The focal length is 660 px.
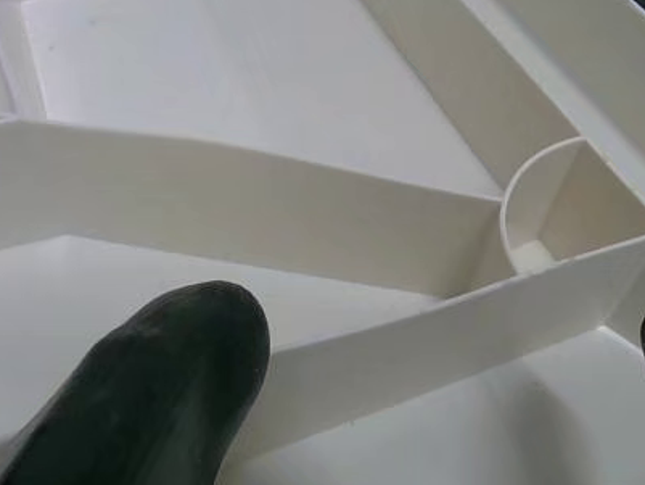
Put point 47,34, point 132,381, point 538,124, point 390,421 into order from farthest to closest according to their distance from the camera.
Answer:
point 47,34, point 538,124, point 390,421, point 132,381

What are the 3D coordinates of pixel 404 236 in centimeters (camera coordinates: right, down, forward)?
(2.0, -0.1, 15.6)

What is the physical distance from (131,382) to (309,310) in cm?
8.8

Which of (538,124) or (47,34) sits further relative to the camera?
(47,34)

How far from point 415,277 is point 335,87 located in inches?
3.31

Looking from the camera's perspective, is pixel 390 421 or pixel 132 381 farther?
pixel 390 421

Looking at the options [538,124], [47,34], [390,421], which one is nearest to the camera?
[390,421]

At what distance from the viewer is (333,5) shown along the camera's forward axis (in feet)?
0.80

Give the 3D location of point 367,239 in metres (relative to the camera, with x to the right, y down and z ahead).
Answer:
(0.011, -0.001, 0.157)

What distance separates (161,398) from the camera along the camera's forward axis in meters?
0.07

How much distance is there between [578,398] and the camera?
137 millimetres

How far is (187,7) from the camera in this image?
0.23 m

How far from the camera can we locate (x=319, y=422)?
0.13 meters

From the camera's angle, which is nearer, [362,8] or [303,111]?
[303,111]

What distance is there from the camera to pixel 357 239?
157mm

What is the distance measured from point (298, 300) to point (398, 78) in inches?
4.35

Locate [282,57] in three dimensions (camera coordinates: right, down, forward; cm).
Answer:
(-1.2, -6.0, 21.9)

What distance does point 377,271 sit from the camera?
16.1 cm

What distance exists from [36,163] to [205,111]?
0.179ft

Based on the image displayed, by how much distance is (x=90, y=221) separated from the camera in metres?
0.16

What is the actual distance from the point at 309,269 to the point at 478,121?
0.08 meters

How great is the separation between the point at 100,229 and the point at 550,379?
0.11 m

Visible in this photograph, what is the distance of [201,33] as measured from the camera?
0.22m
